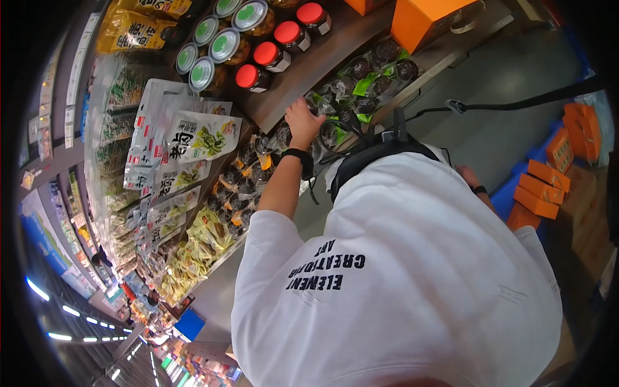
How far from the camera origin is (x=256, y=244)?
11.80 inches

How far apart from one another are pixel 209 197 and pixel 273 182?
1.926 ft

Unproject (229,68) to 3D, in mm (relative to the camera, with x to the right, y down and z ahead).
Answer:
(-262, -372, 437)

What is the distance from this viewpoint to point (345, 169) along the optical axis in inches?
14.14

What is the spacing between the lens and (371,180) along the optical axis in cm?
31.2

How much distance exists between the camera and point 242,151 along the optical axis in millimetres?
709

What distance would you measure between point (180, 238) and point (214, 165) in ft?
2.117

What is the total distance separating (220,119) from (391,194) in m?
0.520

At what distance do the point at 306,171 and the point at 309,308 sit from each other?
40.3cm

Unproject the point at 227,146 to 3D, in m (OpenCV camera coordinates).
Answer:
(-0.309, -0.169, 0.595)

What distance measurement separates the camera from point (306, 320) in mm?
162

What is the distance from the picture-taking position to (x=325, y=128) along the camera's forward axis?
605 millimetres

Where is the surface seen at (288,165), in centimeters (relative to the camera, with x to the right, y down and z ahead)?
(-7.1, -7.0, 43.2)

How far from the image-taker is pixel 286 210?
15.62 inches

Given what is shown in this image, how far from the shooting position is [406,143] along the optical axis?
34.3 cm

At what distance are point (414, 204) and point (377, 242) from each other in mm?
70

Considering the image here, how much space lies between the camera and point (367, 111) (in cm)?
57.8

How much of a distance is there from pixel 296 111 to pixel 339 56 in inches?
8.92

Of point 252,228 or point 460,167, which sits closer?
point 252,228
